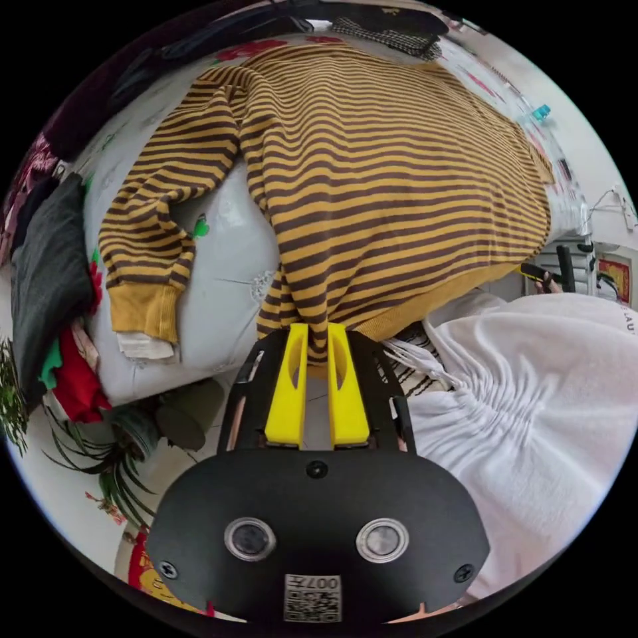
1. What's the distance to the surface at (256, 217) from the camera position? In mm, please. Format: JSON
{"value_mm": 136}
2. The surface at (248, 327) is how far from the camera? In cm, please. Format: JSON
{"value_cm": 15.0}
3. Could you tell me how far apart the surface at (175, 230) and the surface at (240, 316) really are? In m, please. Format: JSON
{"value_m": 0.092}
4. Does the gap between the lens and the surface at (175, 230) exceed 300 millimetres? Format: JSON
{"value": false}
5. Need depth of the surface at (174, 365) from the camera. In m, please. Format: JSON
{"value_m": 0.149}
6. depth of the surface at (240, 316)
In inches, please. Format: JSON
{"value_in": 5.8}
